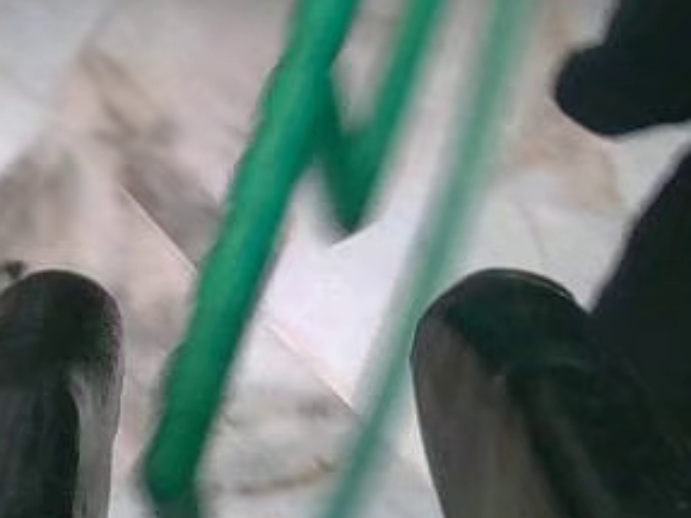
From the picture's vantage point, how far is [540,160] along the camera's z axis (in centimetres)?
93.5

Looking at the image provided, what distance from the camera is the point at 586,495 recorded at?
68mm

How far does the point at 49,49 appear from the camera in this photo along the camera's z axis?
3.363 feet

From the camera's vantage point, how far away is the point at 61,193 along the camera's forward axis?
37.23 inches

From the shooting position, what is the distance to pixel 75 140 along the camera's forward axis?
972 mm

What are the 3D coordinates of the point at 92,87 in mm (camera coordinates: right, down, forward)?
(-267, -180, 1000)

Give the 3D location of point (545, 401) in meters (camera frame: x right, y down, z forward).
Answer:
(0.015, 0.011, 0.076)

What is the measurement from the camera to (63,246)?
919 mm

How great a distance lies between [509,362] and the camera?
0.275ft

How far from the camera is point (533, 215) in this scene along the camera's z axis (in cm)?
91.2

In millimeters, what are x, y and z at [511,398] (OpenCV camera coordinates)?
(13, 11, 79)

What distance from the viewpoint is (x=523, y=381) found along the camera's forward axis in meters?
0.080
